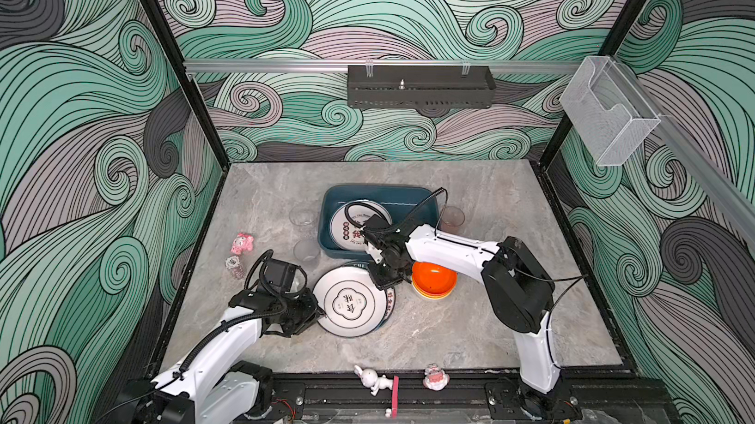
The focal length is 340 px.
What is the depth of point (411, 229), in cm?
68.2
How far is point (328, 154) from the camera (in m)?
1.257
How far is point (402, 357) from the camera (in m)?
0.818
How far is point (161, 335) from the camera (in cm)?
89.4
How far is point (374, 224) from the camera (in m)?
0.765
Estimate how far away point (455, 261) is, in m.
0.588
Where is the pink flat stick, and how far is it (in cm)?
(395, 379), 73.9 cm
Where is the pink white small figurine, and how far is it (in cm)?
(435, 378), 74.9 cm
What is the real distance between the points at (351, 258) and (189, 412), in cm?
61.3
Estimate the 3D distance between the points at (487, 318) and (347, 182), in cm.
62.0
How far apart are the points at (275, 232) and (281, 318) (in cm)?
40.0
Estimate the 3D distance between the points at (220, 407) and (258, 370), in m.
0.132
